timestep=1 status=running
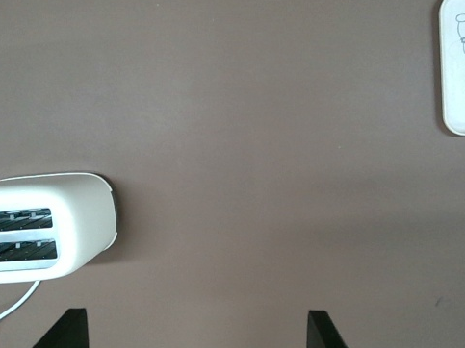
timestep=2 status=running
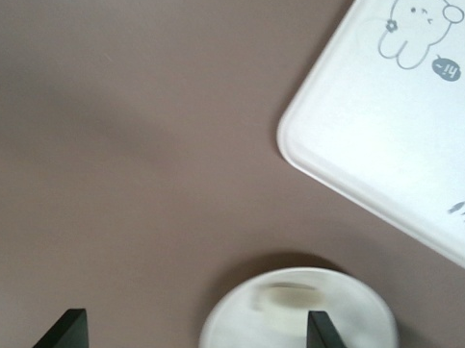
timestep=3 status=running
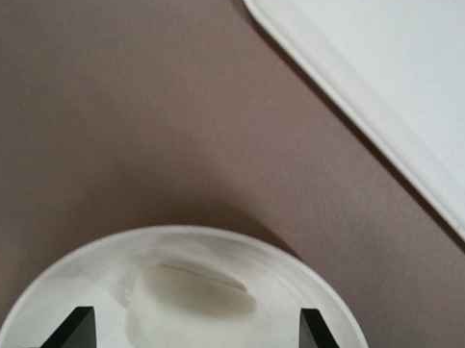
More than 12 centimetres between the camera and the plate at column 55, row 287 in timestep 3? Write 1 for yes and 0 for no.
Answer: 1
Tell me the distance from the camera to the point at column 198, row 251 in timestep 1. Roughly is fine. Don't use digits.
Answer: sixty-three centimetres
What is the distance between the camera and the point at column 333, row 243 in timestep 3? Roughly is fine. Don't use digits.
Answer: twenty centimetres
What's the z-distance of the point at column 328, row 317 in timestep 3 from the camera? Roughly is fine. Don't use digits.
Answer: eighteen centimetres
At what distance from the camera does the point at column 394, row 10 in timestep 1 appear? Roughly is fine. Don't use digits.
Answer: fifty-nine centimetres
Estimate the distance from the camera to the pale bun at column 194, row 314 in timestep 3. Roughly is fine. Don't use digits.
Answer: nineteen centimetres
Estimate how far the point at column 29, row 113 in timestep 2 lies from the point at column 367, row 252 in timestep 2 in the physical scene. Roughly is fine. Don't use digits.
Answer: thirty-five centimetres
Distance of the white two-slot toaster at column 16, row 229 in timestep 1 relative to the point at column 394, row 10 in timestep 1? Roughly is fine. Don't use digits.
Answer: sixty-five centimetres
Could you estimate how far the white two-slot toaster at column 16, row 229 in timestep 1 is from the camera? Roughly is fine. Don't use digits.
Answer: fifty-one centimetres
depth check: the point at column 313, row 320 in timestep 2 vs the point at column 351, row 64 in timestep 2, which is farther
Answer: the point at column 351, row 64 in timestep 2
